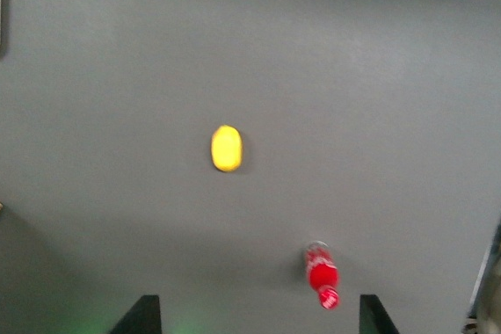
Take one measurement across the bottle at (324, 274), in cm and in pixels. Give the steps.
Actual size ≈ 5.0 cm
Endpoints: (309, 281), (336, 270)
Size in the image = √((336 − 309)² + (281 − 270)²) = 29 px
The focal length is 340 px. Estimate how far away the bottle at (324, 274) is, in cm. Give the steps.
Depth = focal length × actual size ÷ size in the image = 340 × 5.0 ÷ 29 = 58.6 cm
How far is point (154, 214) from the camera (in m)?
0.653
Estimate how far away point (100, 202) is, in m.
0.649
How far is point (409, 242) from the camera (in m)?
0.662
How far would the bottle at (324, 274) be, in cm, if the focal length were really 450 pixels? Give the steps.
Depth = focal length × actual size ÷ size in the image = 450 × 5.0 ÷ 29 = 77.6 cm
